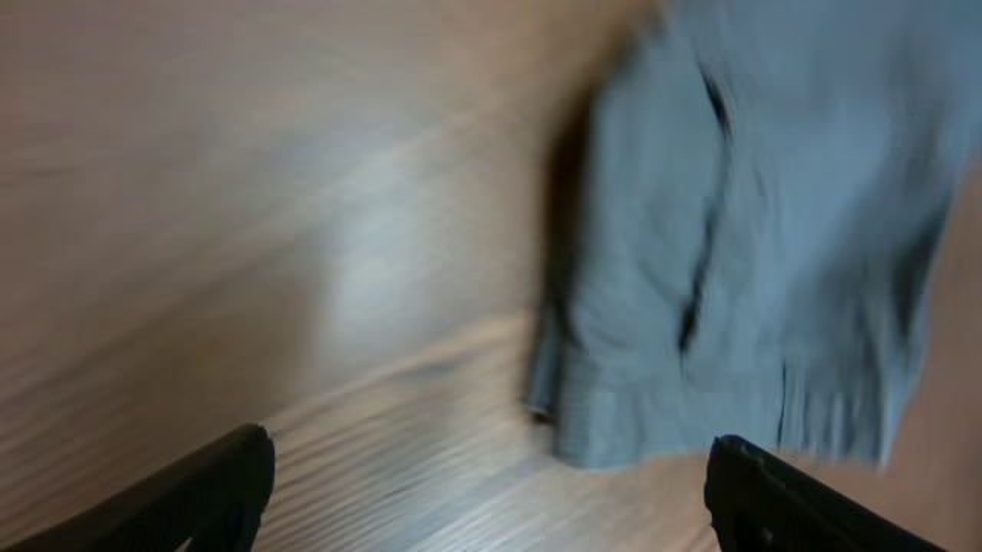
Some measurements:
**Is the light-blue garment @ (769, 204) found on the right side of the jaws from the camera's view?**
Yes.

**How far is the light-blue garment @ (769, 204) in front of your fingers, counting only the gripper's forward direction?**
Approx. 183 mm.

